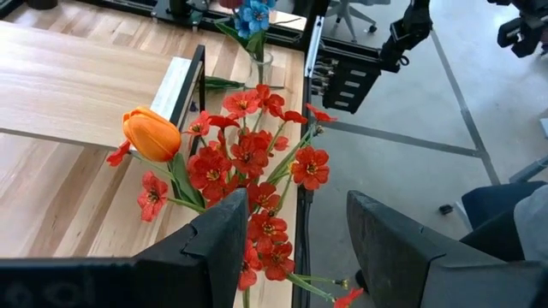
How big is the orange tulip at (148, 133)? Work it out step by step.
Actual size ≈ 4.3 cm
Endpoints: (123, 118), (176, 151)
Size in pixels = √((176 - 123)² + (151 - 118)²) = 62 px
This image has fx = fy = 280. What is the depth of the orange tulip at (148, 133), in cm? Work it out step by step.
Distance from the camera = focal length · actual size / size in pixels = 280 · 4.3 / 62 = 19.4 cm
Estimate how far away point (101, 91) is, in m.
0.40
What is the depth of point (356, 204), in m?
0.10
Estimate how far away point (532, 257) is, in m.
0.48
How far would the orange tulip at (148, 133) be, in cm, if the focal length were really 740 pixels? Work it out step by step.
Distance from the camera = focal length · actual size / size in pixels = 740 · 4.3 / 62 = 51.3 cm
